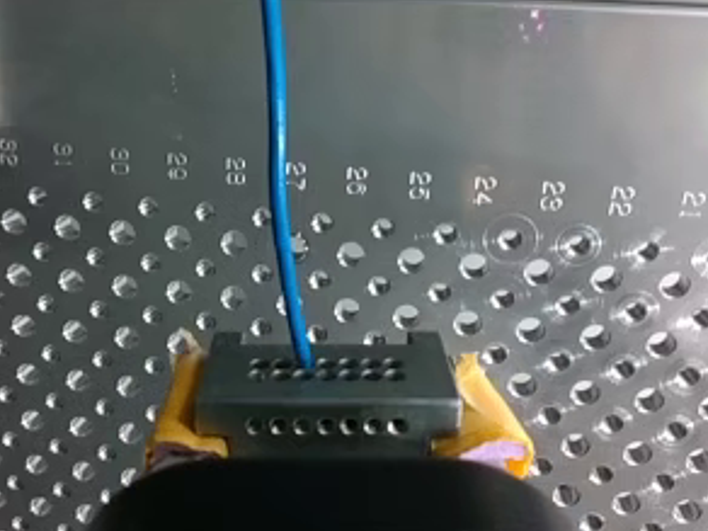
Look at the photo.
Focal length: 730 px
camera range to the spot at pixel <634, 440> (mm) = 249
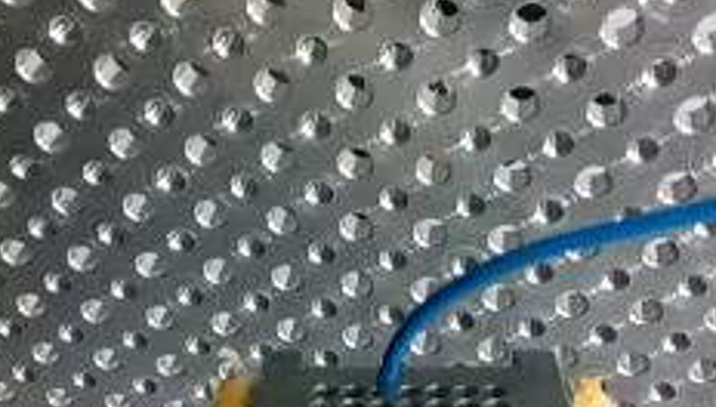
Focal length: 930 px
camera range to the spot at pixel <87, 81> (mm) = 238
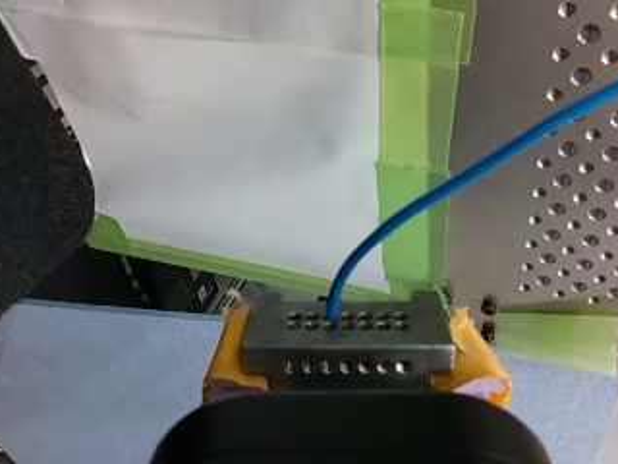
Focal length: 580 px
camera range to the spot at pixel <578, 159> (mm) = 283
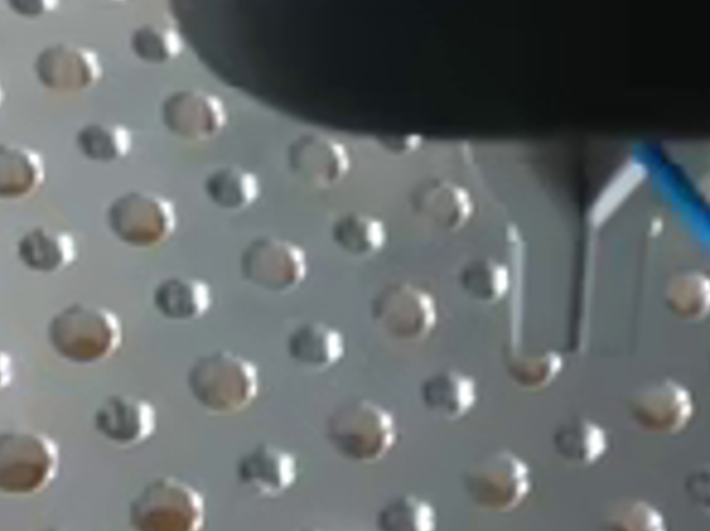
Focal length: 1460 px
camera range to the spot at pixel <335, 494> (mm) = 199
